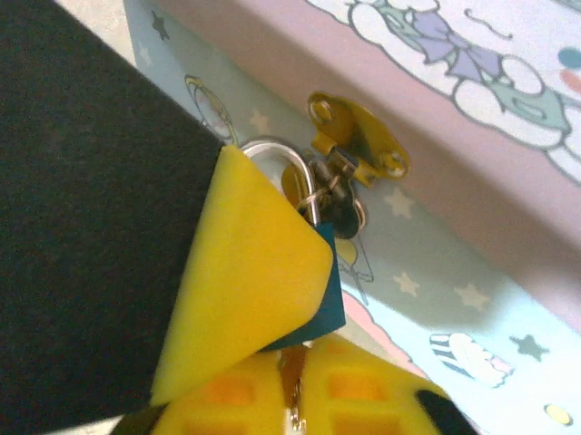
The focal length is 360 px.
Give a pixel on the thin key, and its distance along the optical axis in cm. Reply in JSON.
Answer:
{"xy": [293, 376], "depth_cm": 7.6}

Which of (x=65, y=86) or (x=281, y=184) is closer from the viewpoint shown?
(x=65, y=86)

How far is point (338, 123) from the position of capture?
0.075 meters

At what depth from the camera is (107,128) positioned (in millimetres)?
40

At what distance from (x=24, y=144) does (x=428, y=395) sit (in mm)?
70

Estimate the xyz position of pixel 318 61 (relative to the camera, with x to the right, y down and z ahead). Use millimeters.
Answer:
(6, -30, 67)

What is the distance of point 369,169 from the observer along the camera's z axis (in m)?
0.076

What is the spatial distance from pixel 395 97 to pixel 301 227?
29 millimetres

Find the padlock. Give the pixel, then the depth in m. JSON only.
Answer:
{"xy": [329, 294], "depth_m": 0.079}

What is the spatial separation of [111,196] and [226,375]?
0.149 ft

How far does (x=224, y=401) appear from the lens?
0.208 feet

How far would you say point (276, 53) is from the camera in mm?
74

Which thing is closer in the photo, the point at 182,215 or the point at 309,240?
the point at 182,215

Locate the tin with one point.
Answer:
(436, 263)

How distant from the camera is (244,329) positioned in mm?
54

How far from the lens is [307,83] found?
7.2 centimetres

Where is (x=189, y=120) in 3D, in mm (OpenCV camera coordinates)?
(-12, -12, 45)

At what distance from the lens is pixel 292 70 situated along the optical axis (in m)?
0.073

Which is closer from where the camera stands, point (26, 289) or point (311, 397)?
point (26, 289)
